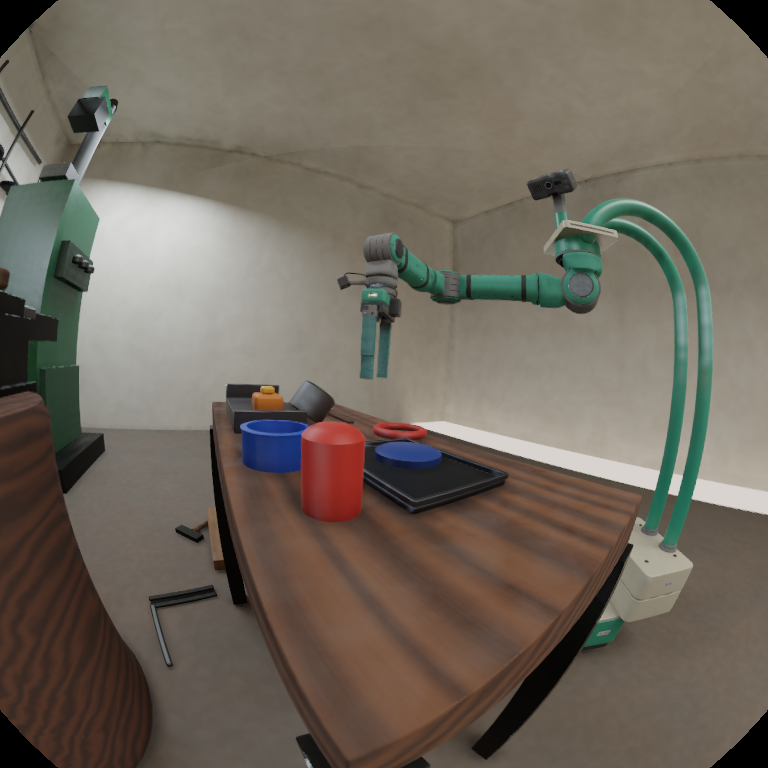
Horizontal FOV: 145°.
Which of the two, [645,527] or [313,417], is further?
[645,527]

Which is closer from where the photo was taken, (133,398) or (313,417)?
(313,417)

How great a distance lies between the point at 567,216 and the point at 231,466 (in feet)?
3.482

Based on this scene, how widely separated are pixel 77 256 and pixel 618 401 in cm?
569.8

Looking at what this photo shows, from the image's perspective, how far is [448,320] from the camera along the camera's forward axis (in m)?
5.715

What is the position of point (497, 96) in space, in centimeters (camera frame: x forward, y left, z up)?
(210.9, -125.4, 317.7)

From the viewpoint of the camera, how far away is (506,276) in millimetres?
835

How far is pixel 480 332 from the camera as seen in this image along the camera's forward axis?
5.133m

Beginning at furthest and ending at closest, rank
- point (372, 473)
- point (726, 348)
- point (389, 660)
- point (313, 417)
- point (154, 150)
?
point (154, 150)
point (726, 348)
point (313, 417)
point (372, 473)
point (389, 660)

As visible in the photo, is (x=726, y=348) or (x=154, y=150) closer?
(x=726, y=348)

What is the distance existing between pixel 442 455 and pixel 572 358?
4.135m

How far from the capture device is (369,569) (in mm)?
188

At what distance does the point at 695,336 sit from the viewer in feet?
7.131

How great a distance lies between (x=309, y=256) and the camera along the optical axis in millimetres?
4115

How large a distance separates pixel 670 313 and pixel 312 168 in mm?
5486

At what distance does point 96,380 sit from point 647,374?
6.894 m

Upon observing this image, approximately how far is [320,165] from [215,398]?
150.62 inches

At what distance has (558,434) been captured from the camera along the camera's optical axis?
12.568 feet

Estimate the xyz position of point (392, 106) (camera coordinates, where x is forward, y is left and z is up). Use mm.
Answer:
(2529, -100, 3279)

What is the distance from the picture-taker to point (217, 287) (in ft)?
11.336

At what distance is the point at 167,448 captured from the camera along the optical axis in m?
2.563

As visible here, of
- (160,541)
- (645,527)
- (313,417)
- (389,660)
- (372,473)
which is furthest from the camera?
(160,541)

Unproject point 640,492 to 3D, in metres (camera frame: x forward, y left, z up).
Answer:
(2.013, -2.419, -1.023)
